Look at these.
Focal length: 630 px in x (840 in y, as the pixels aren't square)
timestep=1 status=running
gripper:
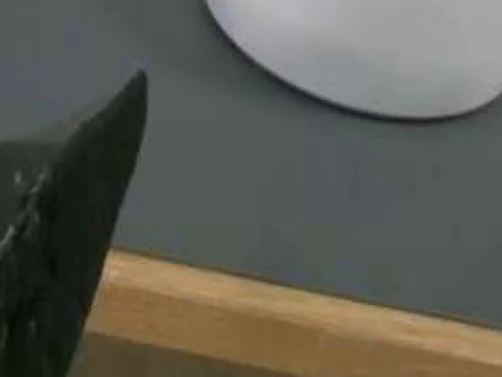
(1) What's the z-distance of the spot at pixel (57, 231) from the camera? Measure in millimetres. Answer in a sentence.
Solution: Seen from the camera, the spot at pixel (57, 231) lies at a depth of 98 mm.
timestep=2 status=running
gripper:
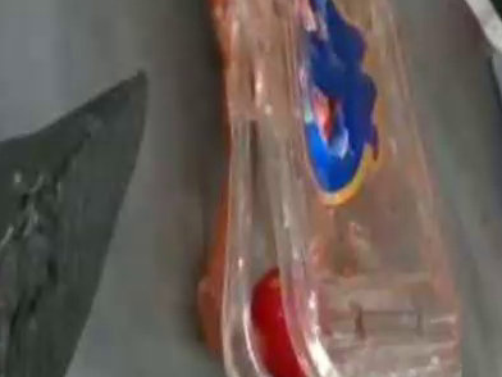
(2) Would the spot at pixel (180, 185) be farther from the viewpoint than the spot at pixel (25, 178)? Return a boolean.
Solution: True
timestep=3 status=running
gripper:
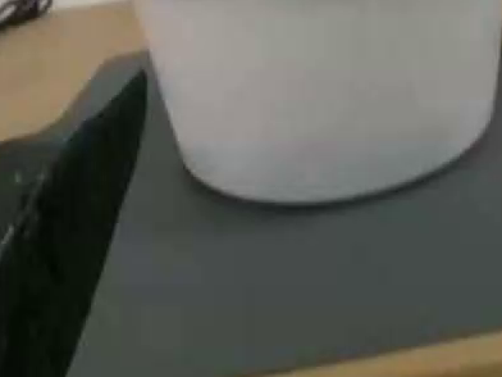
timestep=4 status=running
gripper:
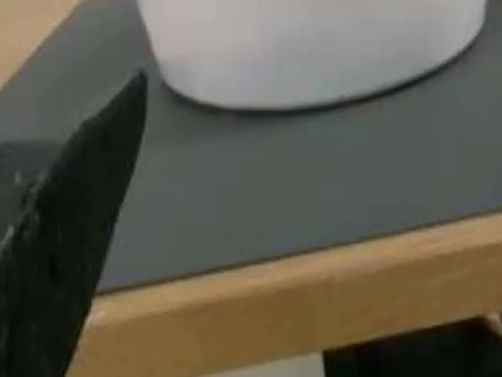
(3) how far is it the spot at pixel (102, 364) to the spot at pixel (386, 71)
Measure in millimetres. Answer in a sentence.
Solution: The estimated distance from the spot at pixel (386, 71) to the spot at pixel (102, 364) is 150 mm.
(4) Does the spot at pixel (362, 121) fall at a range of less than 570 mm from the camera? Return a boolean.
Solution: True
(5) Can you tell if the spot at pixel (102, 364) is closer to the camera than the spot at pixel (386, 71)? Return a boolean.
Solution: True
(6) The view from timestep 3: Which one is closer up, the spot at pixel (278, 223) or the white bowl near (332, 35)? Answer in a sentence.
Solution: Measured from the camera, the closer of the spot at pixel (278, 223) and the white bowl near (332, 35) is the white bowl near (332, 35).
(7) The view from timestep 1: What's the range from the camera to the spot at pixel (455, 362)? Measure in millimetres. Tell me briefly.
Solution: The depth of the spot at pixel (455, 362) is 221 mm.
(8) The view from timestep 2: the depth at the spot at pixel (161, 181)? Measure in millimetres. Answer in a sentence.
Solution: The distance between the lens and the spot at pixel (161, 181) is 166 mm.
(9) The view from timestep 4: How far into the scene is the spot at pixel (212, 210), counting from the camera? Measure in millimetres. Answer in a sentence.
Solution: Along the camera's viewing axis, the spot at pixel (212, 210) is 239 mm out.
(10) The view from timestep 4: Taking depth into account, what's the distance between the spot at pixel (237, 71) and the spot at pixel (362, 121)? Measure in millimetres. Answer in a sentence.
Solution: distance from the spot at pixel (237, 71) to the spot at pixel (362, 121) is roughly 60 mm
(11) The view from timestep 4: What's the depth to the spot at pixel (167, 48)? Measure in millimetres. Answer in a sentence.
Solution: The picture puts the spot at pixel (167, 48) at a depth of 308 mm.
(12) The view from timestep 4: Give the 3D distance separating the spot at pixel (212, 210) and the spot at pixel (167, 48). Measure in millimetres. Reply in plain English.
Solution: Straight-line distance, the spot at pixel (212, 210) to the spot at pixel (167, 48): 94 mm.
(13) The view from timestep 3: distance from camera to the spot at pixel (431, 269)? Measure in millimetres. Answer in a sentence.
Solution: Looking through the camera, the spot at pixel (431, 269) is about 249 mm away.
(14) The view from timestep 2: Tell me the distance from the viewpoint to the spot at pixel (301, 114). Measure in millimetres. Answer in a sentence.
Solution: The spot at pixel (301, 114) lies at roughly 158 mm from the camera.
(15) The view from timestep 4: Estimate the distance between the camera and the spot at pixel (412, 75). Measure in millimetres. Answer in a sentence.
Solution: Relative to the camera, the spot at pixel (412, 75) sits at a depth of 284 mm.
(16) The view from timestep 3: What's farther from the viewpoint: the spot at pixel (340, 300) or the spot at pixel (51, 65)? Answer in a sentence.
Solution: Checking the spot at pixel (340, 300) against the spot at pixel (51, 65), the farther from the camera turns out to be the spot at pixel (51, 65).
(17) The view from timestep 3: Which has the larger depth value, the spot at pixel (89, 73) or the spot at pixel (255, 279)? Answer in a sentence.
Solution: Of the spot at pixel (89, 73) and the spot at pixel (255, 279), the one farther from the camera is the spot at pixel (89, 73).
